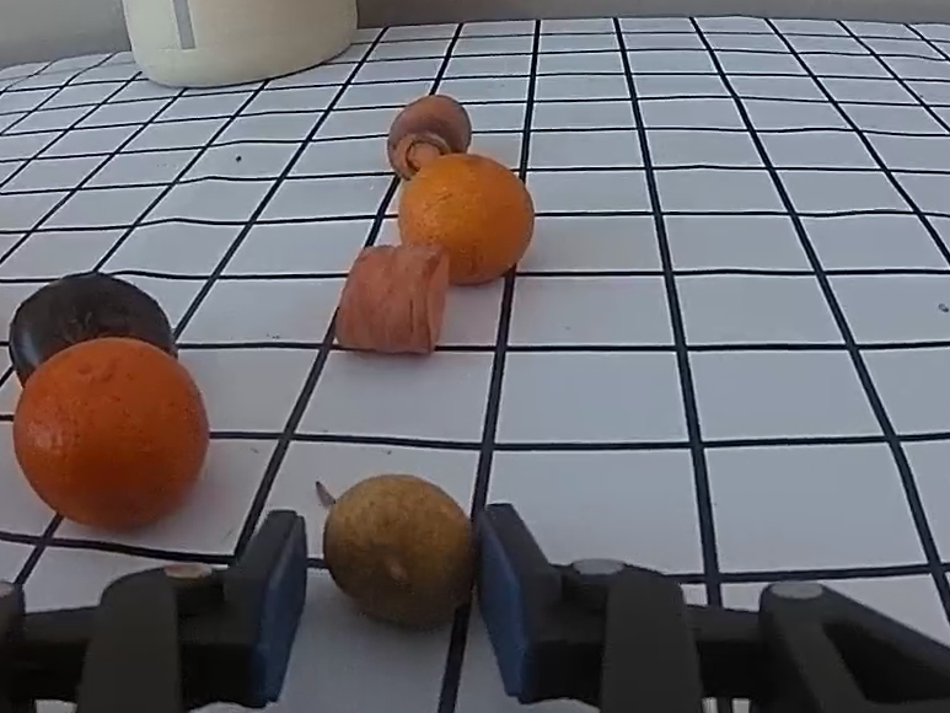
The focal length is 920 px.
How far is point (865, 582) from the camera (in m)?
0.155
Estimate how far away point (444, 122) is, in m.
0.327
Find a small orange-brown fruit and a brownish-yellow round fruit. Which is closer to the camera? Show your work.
Small orange-brown fruit: pixel (109, 427), depth ≈ 17.6 cm
Brownish-yellow round fruit: pixel (397, 532), depth ≈ 13.7 cm
Comparison: 13.7 < 17.6
Closer to the camera: brownish-yellow round fruit
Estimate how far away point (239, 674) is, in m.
0.093
